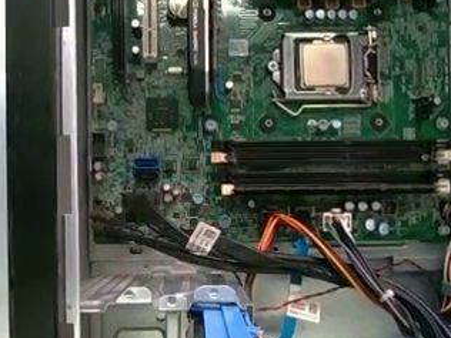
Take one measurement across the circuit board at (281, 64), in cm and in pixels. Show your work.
Actual size ≈ 24.2 cm
Edge pixels: (90, 64), (448, 64)
Apparent size = 448 - 90 = 358 px
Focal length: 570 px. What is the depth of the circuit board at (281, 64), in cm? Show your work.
Distance from the camera = focal length × actual size / apparent size = 570 × 24.2 / 358 = 38.5 cm
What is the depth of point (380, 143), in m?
0.375
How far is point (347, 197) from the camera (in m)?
0.377
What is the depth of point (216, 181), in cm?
37.4
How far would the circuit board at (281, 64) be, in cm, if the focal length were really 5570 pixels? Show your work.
Distance from the camera = focal length × actual size / apparent size = 5570 × 24.2 / 358 = 376.5 cm
